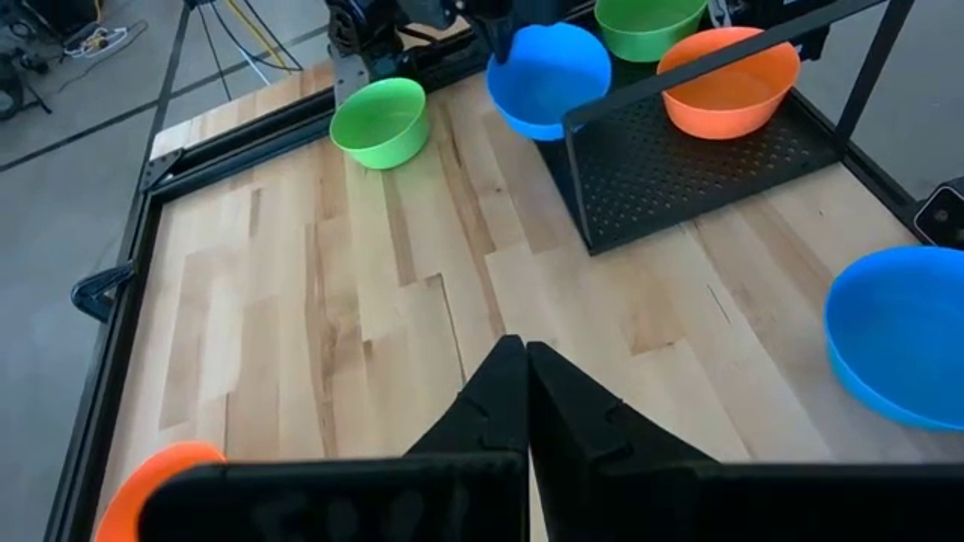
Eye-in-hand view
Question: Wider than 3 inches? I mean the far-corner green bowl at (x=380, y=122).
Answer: yes

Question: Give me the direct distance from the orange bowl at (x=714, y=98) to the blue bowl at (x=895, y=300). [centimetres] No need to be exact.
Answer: 25

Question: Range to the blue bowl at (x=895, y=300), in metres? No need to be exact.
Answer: 0.34

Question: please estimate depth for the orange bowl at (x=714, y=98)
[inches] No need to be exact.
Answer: 19

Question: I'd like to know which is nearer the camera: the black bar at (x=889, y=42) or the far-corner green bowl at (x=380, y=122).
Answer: black bar

